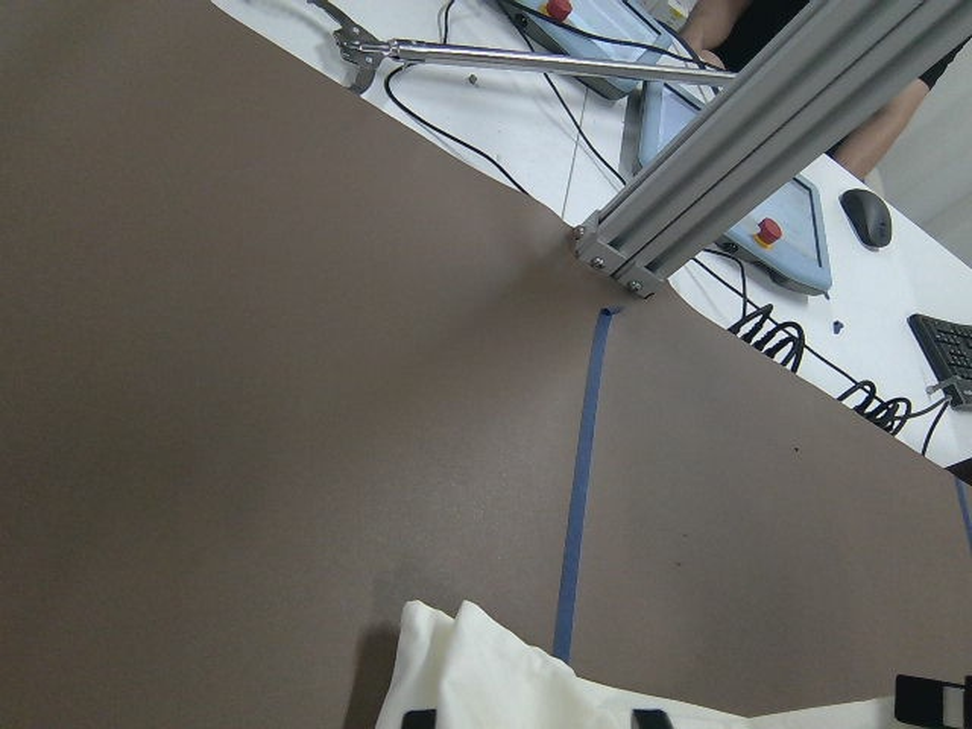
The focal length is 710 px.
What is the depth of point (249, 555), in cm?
28.9
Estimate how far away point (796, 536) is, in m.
0.481
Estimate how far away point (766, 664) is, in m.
0.409
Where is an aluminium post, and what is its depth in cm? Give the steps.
Position in the image: (729, 138)
Opposite edges: (733, 80), (805, 166)
Size in the image = sqrt((805 - 733)**2 + (166 - 80)**2) = 112 px
Actual size ~ 6.5 cm
Distance = focal length * actual size / size in the image = 710 * 6.5 / 112 = 41.2 cm
